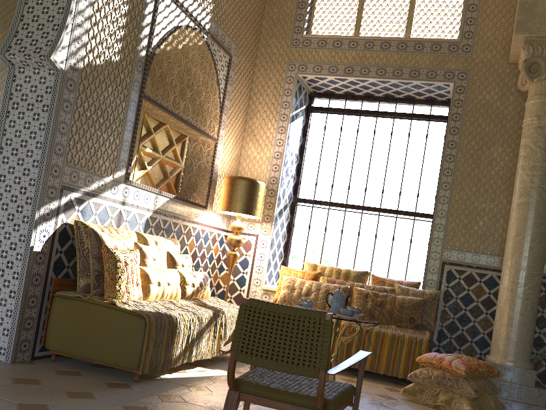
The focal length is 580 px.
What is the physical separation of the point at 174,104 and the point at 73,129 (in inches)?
86.8

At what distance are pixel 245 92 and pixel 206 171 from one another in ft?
6.41

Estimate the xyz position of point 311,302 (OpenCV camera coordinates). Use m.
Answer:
(0.45, 1.16, 6.79)

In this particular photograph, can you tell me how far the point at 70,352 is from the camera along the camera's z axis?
6.15 metres

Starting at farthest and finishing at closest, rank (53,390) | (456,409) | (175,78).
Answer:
(175,78) → (456,409) → (53,390)

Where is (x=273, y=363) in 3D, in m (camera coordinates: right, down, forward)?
(0.00, 1.00, 3.57)

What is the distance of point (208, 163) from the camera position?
387 inches

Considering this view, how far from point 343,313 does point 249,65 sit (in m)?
6.01

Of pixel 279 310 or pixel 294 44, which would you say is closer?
pixel 279 310

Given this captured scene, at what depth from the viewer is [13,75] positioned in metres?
6.42

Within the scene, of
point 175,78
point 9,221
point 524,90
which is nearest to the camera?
point 9,221

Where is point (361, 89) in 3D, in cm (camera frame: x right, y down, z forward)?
(167, -217, 1106)

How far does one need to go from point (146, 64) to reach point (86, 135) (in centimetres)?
150

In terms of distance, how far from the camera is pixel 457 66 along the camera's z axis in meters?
9.92

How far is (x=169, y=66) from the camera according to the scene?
8.27 meters

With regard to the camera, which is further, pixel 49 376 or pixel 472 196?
pixel 472 196

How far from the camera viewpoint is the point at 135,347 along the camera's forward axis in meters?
5.91

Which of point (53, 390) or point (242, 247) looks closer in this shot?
point (53, 390)

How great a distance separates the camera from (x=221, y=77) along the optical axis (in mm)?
9841

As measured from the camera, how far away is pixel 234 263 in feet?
32.2

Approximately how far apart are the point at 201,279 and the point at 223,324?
34.2 inches

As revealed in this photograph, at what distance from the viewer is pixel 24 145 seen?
20.5 ft

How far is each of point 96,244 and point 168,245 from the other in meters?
1.82
